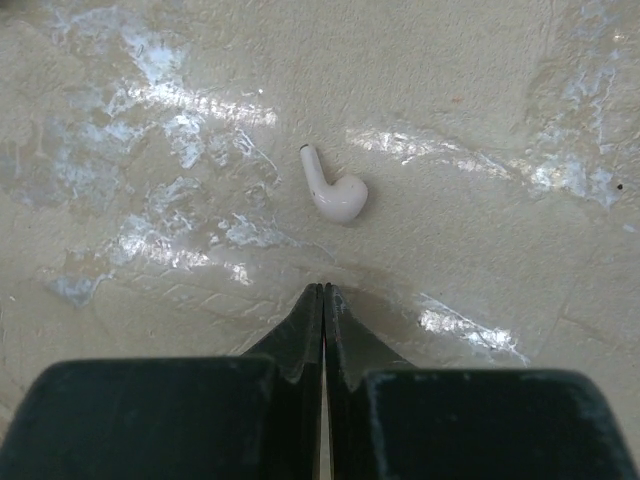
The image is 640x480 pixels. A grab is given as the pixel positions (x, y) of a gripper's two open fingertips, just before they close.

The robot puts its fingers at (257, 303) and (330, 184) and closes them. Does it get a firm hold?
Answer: No

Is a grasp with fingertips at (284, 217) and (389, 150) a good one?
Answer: Yes

